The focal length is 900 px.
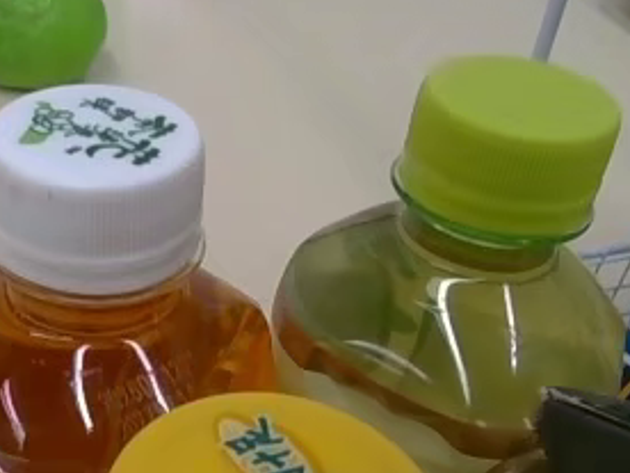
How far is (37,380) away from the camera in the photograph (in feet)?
0.396

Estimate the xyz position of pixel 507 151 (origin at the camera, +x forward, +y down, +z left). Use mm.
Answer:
(118, -10, -23)

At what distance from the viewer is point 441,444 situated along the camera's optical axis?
0.449ft

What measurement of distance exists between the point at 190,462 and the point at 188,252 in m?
0.049

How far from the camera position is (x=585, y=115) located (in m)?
0.122

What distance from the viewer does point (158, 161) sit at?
112 mm

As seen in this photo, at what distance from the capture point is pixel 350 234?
6.05 inches

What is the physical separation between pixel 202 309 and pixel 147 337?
0.040ft

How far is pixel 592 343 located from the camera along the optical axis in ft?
0.468

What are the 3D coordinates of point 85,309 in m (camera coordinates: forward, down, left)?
(0.119, 0.010, 0.031)

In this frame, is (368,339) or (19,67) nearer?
(368,339)

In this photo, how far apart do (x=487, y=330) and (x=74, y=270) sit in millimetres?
61

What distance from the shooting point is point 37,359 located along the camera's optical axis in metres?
0.122

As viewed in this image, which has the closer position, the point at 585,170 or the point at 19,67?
the point at 585,170

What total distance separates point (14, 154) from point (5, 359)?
3.2cm

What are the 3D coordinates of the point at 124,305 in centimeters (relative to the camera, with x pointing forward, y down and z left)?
(12.0, 0.9, 2.6)

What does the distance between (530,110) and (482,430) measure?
46 mm

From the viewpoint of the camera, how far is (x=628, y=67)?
569 mm

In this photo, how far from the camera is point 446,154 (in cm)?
12.3

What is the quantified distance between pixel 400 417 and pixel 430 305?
17mm
